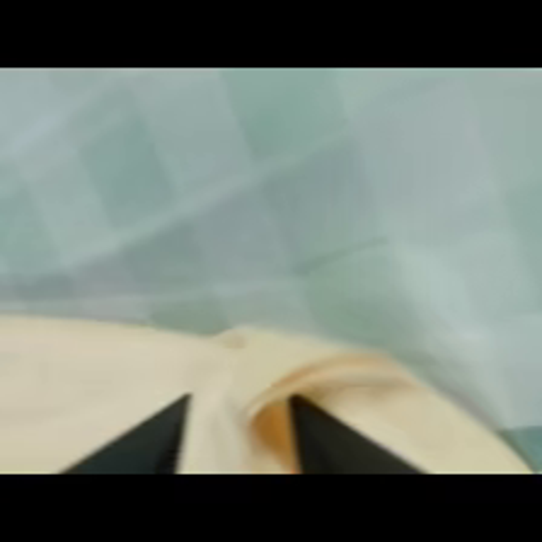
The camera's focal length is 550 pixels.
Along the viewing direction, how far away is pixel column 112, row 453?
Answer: approx. 5.6 in
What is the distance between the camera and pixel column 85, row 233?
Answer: approx. 11.0 in
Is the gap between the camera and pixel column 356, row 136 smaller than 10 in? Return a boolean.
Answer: true
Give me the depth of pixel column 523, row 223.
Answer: approx. 7.4 in
